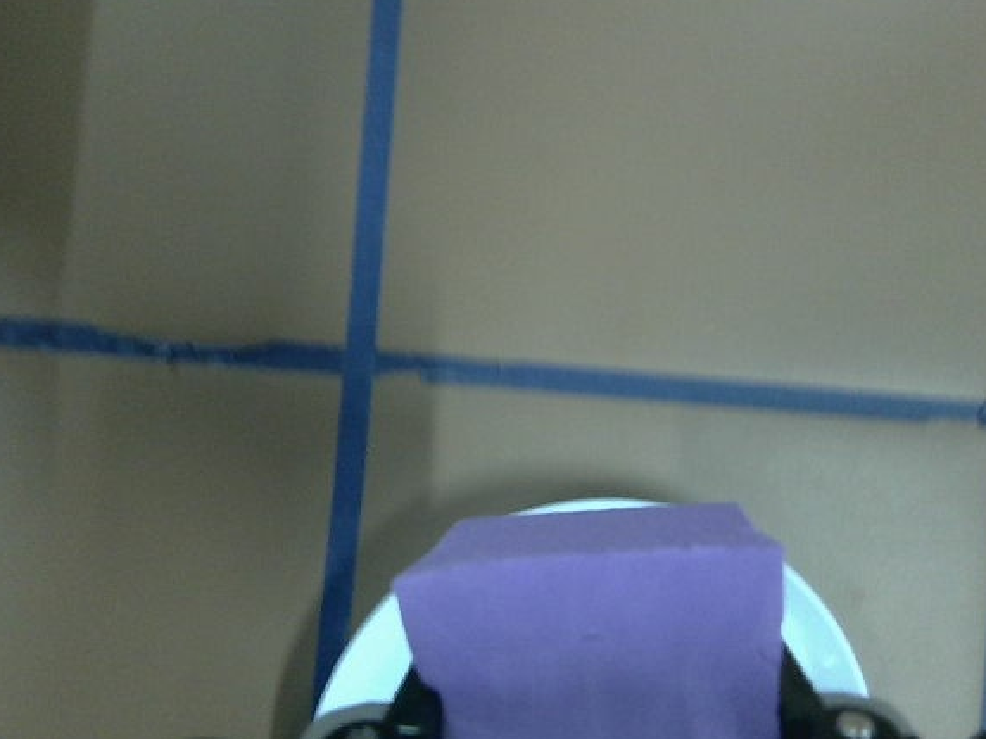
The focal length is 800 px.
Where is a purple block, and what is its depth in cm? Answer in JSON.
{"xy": [587, 643], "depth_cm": 13.0}
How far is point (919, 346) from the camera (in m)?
0.301
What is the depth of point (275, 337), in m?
0.270
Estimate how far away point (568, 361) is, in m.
0.284
